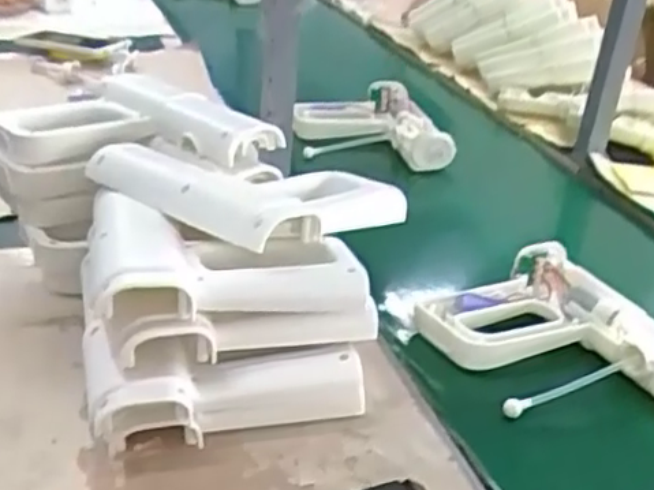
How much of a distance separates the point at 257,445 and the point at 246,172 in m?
0.233

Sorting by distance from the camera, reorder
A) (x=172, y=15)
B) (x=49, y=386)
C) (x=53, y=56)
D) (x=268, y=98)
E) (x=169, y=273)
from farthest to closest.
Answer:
(x=172, y=15)
(x=53, y=56)
(x=268, y=98)
(x=49, y=386)
(x=169, y=273)

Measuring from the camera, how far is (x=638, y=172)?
108.7 centimetres

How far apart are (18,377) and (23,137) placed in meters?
0.194

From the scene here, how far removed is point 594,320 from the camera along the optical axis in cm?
72.0

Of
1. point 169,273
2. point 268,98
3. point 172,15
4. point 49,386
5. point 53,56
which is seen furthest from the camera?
point 172,15

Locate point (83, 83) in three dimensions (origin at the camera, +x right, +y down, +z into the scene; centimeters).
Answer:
(-37.2, -24.6, 128.4)

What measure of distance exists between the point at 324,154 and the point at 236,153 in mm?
414

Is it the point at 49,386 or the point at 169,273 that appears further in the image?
the point at 49,386

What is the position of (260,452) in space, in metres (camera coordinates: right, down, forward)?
(-0.046, 0.144, 0.580)

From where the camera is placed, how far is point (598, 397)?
660mm

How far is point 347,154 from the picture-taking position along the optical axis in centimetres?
110.4

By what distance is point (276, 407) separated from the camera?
57.7 cm

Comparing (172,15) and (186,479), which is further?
(172,15)

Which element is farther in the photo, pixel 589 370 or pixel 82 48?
pixel 82 48

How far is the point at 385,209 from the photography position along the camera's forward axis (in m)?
0.702

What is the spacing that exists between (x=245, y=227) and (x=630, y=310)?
1.183ft

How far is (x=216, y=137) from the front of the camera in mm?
694

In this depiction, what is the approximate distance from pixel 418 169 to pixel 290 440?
529mm

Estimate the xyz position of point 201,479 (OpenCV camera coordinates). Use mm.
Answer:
(-83, 156, 552)

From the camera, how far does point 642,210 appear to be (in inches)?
39.00

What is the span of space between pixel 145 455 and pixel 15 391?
11.4cm

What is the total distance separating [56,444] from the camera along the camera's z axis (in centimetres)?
56.7
